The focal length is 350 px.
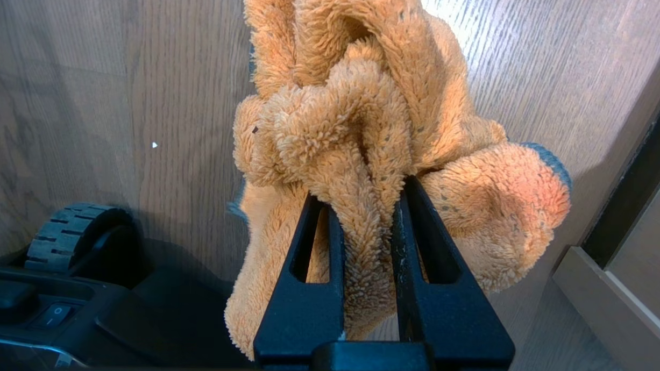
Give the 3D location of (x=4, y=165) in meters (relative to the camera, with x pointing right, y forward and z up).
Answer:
(-0.423, 0.454, 0.026)

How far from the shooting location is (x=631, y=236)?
1.127ft

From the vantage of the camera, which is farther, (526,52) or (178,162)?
(178,162)

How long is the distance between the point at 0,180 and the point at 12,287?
10.01 inches

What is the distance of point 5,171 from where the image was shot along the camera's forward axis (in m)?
0.457

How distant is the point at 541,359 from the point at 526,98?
0.377m

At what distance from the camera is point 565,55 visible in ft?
1.080

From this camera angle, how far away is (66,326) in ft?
0.946

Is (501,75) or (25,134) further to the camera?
(25,134)

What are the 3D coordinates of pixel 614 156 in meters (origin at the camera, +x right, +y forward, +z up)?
(0.305, 0.362, 0.031)

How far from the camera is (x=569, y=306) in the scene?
1.424 ft

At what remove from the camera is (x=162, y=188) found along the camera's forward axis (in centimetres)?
43.6

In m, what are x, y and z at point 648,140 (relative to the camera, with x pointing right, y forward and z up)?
(0.327, 0.346, 0.047)

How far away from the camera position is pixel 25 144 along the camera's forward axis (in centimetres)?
43.6

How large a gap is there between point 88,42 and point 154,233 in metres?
0.237

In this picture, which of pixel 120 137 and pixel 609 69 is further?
pixel 120 137

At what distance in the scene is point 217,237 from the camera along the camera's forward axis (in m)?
0.455

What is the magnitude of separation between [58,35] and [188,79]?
146mm

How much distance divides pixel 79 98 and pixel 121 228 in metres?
0.159

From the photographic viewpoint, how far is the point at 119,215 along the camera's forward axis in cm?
43.1

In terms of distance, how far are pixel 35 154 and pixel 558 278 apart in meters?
0.665
